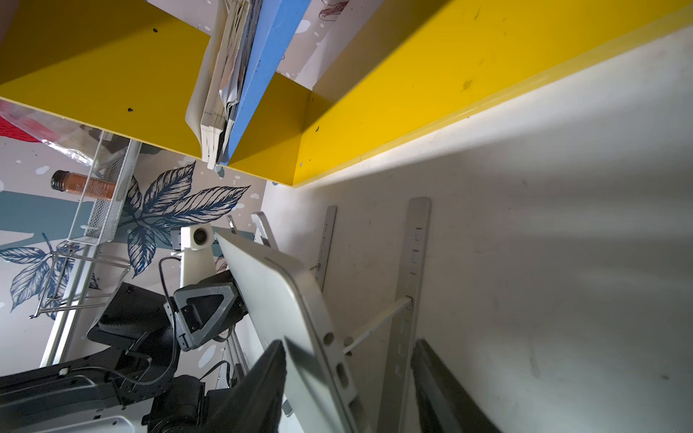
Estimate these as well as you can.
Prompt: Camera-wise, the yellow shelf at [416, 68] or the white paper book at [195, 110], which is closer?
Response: The yellow shelf.

